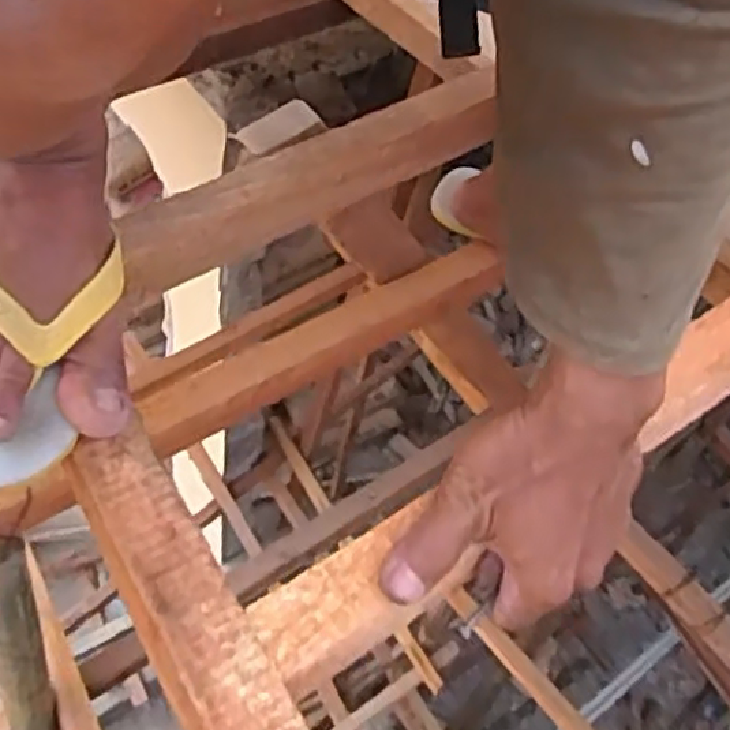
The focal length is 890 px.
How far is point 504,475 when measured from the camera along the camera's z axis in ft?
1.371

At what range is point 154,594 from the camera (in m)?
0.401

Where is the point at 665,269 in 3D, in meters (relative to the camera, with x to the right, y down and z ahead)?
(0.117, -0.039, 0.353)

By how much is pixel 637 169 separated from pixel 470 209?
23.71 inches

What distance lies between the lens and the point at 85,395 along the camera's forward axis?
1.405 ft

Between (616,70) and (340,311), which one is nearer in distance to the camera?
(616,70)

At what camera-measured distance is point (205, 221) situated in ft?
2.024

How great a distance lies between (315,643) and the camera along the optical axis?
0.401m

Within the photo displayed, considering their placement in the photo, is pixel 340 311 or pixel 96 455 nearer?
pixel 96 455

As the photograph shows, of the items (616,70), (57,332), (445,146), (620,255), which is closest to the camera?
(616,70)

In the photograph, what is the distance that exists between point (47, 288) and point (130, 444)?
8.7 centimetres

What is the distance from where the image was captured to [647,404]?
41.1 centimetres

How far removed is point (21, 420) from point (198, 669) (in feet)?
0.459

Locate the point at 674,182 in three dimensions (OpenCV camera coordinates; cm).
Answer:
(11.4, -6.9, 32.8)

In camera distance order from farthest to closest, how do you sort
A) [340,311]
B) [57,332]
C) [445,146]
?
1. [340,311]
2. [445,146]
3. [57,332]

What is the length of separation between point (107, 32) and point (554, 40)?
0.201 m

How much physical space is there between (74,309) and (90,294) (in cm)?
1.1

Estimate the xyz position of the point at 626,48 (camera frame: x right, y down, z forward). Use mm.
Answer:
(92, -112, 302)

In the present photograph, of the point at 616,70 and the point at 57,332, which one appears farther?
the point at 57,332

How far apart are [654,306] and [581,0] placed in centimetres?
13.1

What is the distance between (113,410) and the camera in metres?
0.432

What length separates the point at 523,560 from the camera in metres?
0.425

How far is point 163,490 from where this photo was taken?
0.431m
